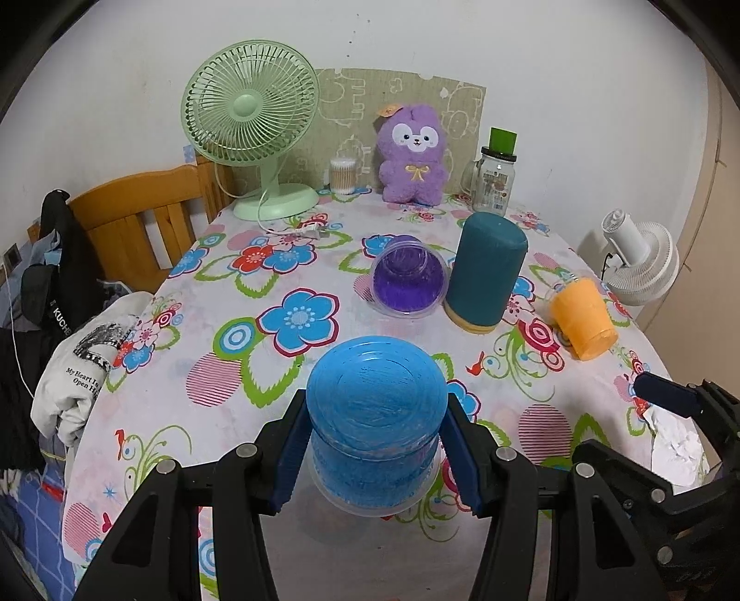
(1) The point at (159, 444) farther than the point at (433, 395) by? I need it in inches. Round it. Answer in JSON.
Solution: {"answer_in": 3}
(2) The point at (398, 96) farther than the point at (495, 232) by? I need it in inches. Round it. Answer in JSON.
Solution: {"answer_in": 10}
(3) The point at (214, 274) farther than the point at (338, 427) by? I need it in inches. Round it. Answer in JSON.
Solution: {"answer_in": 10}
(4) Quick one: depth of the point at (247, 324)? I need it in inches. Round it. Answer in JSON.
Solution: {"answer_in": 11}
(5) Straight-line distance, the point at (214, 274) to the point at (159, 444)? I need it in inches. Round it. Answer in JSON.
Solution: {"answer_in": 9}
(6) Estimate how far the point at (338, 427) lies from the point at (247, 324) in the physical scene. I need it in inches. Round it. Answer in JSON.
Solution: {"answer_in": 9}
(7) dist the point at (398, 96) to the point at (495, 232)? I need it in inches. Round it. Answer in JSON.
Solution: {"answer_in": 18}
